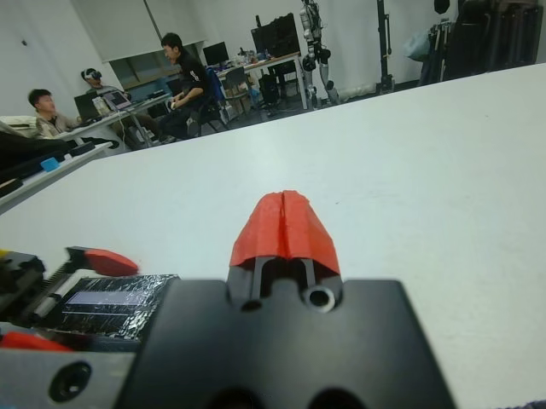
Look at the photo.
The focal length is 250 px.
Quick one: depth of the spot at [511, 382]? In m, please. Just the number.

0.116

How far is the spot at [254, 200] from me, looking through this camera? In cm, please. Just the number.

32.8

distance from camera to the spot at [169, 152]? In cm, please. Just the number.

64.8

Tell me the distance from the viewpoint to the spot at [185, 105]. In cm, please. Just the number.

255.5

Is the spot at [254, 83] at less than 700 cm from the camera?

Yes

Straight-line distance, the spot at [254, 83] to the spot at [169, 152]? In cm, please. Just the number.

313.7

